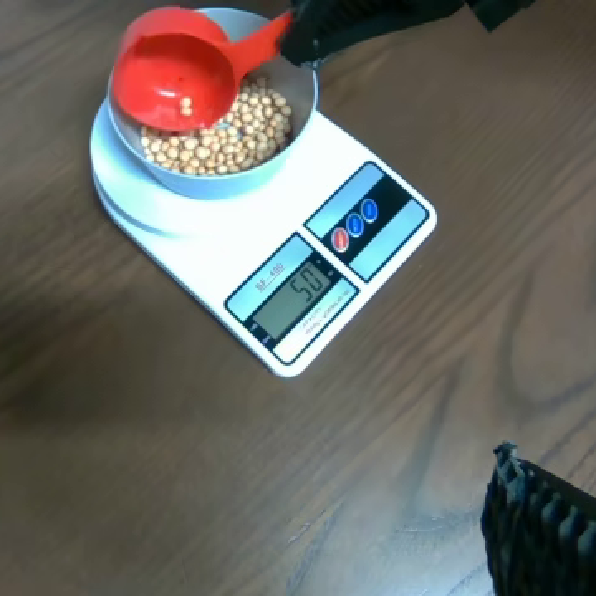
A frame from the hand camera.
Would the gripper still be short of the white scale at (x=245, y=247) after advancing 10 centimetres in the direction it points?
Yes
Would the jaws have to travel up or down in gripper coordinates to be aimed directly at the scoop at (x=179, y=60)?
Up
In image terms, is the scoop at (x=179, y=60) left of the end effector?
Yes
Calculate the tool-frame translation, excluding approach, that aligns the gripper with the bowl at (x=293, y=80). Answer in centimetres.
Right by 3.5 centimetres; up by 4.8 centimetres
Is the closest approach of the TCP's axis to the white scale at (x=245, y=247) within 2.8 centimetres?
No
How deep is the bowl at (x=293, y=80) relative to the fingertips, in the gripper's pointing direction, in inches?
Approx. 11.3 inches
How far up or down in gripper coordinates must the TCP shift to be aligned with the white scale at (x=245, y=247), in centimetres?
Down by 4.8 centimetres
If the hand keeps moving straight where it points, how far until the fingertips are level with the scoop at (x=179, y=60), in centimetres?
Approx. 23.4 centimetres
